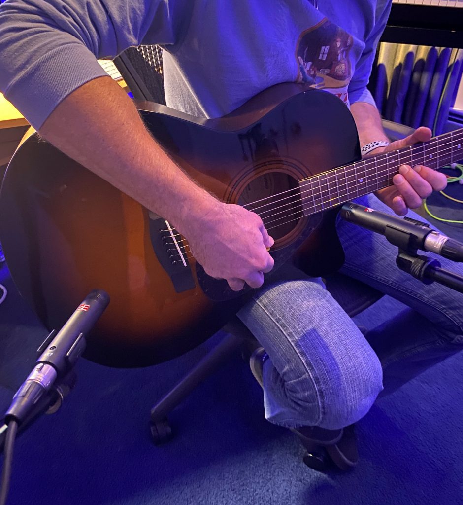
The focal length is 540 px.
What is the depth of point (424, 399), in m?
1.326
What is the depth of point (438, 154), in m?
1.035
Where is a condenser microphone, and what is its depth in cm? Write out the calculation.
Pixel: (57, 355)
Edges: (7, 422), (104, 291)
Apparent size = √((104 − 7)² + (422 − 291)²) = 163 px
Physical size ≈ 19.8 cm
Depth = focal length × physical size / apparent size = 540 × 19.8 / 163 = 65.6 cm
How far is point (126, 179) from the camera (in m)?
0.810
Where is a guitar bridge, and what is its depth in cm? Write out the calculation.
Pixel: (171, 252)
Edges: (150, 212), (187, 289)
Apparent size = √((187 − 150)² + (289 − 212)²) = 85 px
Physical size ≈ 14.6 cm
Depth = focal length × physical size / apparent size = 540 × 14.6 / 85 = 92.8 cm
